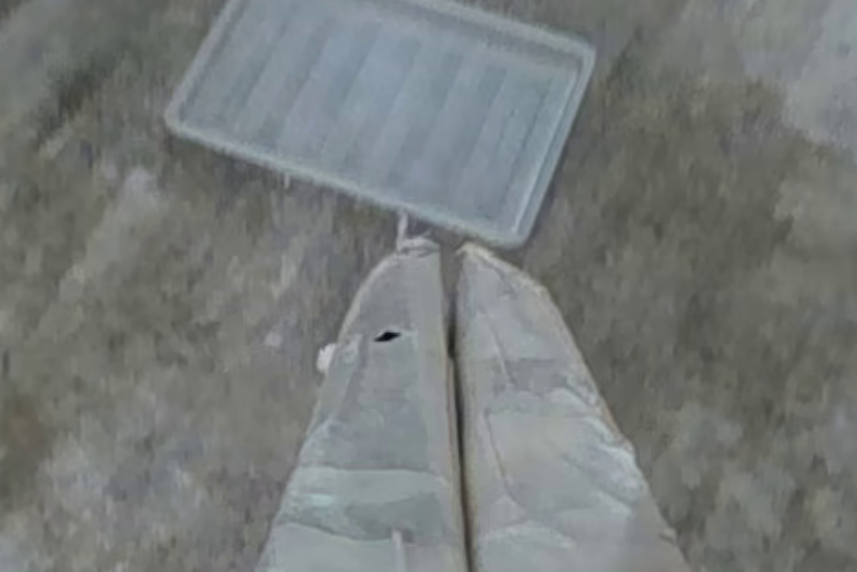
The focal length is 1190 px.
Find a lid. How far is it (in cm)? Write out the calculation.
Location: (384, 94)
Edges: (209, 33), (561, 150)
Size in pixels = sqrt((561 - 209)**2 + (150 - 33)**2) = 371 px
Physical size ~ 27.3 cm
Depth = focal length * physical size / size in pixels = 1190 * 27.3 / 371 = 87.6 cm
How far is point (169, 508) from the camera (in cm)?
72.6
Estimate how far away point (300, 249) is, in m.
0.81
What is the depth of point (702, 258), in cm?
80.4
